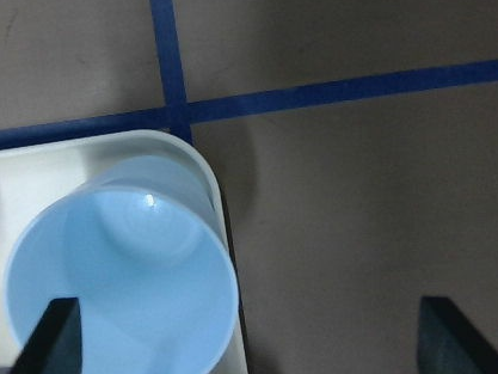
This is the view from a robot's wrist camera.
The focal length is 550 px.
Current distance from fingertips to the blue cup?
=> Approx. 0.110 m
